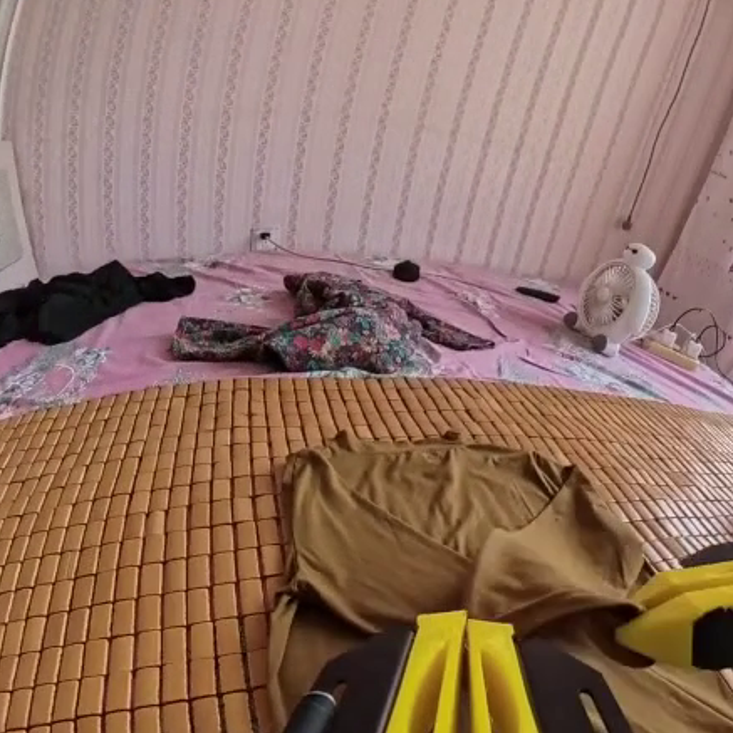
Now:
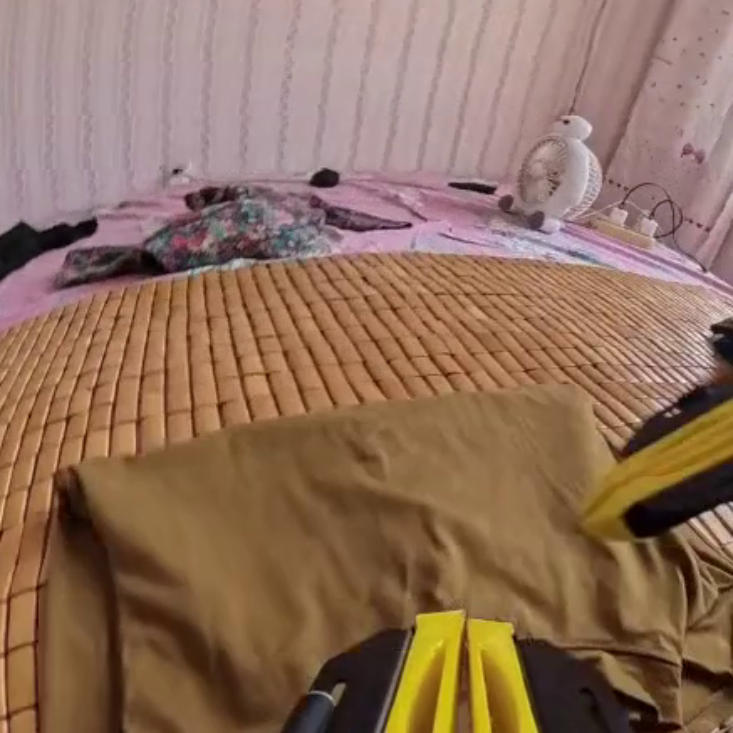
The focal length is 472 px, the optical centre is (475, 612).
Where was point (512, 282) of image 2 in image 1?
[587, 423]
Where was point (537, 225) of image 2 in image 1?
[599, 348]
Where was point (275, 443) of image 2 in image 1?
[431, 588]
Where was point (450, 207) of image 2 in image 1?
[522, 320]
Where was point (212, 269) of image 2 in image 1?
[328, 374]
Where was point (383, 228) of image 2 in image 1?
[472, 347]
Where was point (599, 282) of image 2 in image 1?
[656, 420]
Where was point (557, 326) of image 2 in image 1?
[626, 477]
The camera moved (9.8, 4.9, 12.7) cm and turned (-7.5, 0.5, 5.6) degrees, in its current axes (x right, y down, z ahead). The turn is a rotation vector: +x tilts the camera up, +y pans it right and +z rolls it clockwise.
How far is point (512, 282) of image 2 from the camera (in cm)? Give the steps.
Same point in image 1: (587, 423)
Lens distortion: too large to triangulate
Estimated depth ≈ 62.7 cm
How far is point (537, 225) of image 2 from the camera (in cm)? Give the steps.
Same point in image 1: (599, 348)
Lens distortion: too large to triangulate
Estimated depth ≈ 91.2 cm
